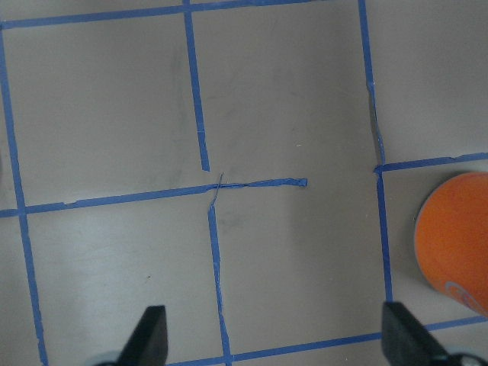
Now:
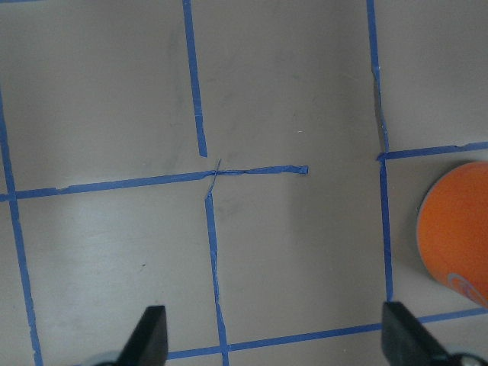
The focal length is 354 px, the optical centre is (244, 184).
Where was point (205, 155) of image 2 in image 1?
[208, 170]
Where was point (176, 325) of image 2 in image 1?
[180, 336]
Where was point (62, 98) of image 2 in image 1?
[70, 117]
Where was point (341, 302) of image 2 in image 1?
[342, 311]
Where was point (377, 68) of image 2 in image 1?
[372, 84]
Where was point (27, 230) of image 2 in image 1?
[35, 244]
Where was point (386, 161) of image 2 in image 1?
[383, 173]
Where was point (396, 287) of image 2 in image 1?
[396, 295]
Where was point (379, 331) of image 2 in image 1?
[380, 337]
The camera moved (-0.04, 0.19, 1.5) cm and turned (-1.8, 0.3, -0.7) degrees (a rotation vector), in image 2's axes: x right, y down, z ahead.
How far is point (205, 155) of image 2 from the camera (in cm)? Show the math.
In image 1: (208, 170)
Lens distortion: small
Without the rotation = (208, 170) rotated by (1.8, -0.3, 0.7) degrees = (206, 158)
Shift in y = 158 − 155 = 3 px, too small to triangulate
Depth ≈ 45.5 cm
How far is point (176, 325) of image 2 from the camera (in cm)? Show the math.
In image 1: (180, 336)
Lens distortion: small
Without the rotation = (180, 336) rotated by (1.8, -0.3, 0.7) degrees = (177, 322)
Shift in y = 322 − 325 = -3 px, too small to triangulate
Depth ≈ 46.6 cm
